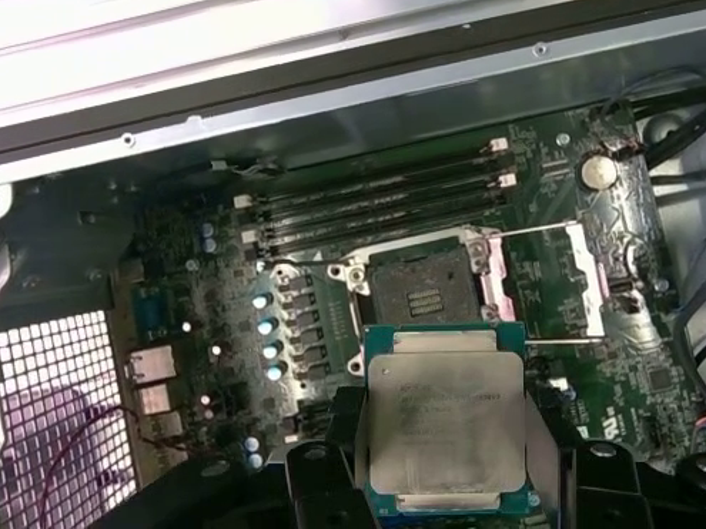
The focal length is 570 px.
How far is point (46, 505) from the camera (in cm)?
22.4
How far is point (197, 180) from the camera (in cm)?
30.5
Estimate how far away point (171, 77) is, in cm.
36.3
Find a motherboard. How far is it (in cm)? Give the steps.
Location: (522, 221)
Endpoints: (128, 359), (670, 281)
Apparent span = sqrt((670 - 128)**2 + (359 - 281)**2) = 548 px
True span ~ 30.2 cm
Depth = focal length * true span / apparent span = 570 * 30.2 / 548 = 31.4 cm
